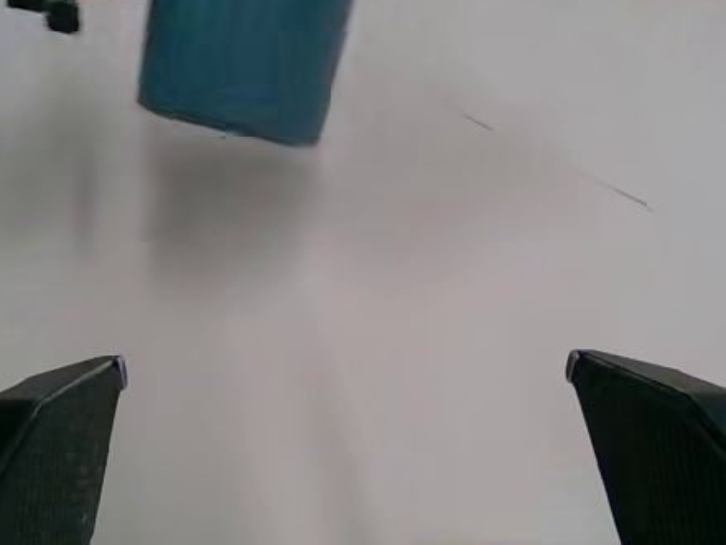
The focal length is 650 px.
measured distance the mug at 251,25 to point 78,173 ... 173 millimetres
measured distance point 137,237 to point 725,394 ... 273 millimetres
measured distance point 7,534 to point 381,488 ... 166 millimetres
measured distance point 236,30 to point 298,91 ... 28 millimetres
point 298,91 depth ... 225 millimetres
